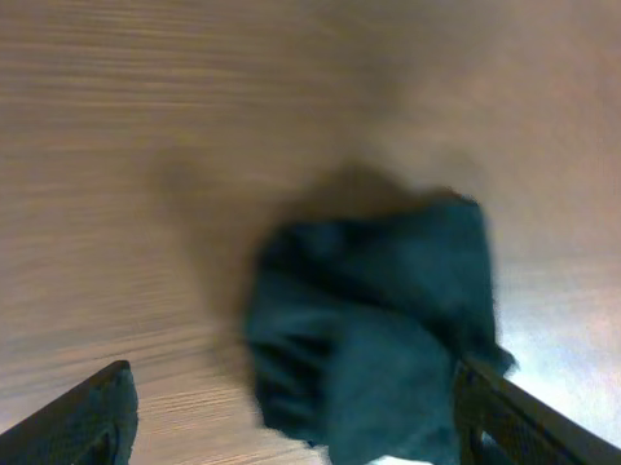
How deep is the dark fabric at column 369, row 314 relative to the fingertips, in the gripper's pointing direction? About 5.1 inches
Sideways adjustment for the dark fabric? 1.7 inches to the right
